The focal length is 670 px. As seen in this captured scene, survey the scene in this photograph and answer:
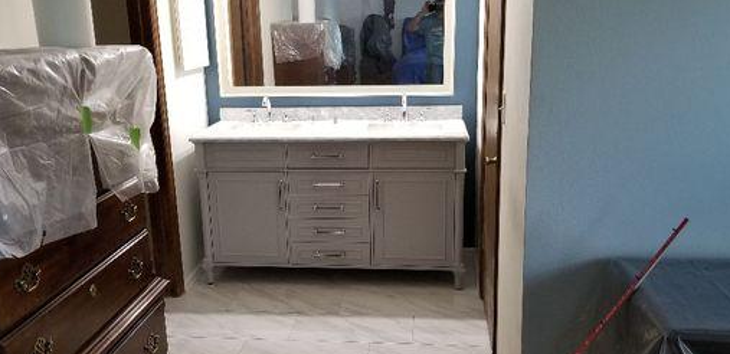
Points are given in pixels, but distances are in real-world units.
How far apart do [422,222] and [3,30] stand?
213cm

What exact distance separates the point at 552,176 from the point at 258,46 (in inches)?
103

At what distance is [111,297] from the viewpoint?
159 cm

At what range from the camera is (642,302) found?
4.57 feet

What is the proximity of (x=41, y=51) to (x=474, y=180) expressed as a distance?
2745 millimetres

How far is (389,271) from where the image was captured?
12.2 ft

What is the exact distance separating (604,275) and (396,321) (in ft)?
5.32

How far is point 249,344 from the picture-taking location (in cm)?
291

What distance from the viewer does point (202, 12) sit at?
369 cm

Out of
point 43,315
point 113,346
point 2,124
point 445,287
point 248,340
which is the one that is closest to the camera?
point 2,124

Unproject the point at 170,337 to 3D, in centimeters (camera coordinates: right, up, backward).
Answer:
(-88, -73, -299)

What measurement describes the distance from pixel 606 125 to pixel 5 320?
1330 mm

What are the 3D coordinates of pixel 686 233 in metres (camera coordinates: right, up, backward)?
(0.76, -0.14, -1.61)

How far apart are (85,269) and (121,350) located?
10.0 inches

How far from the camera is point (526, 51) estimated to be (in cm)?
164

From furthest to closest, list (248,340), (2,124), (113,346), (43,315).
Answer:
(248,340) > (113,346) > (43,315) > (2,124)

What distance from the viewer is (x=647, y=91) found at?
1.54 metres

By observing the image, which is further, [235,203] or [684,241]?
[235,203]

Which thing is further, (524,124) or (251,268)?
(251,268)

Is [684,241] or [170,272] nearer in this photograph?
[684,241]

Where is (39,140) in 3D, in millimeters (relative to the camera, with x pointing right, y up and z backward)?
(-606, 68, -1218)

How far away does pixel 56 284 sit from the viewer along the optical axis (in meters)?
1.37

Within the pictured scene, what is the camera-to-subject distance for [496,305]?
8.42 feet
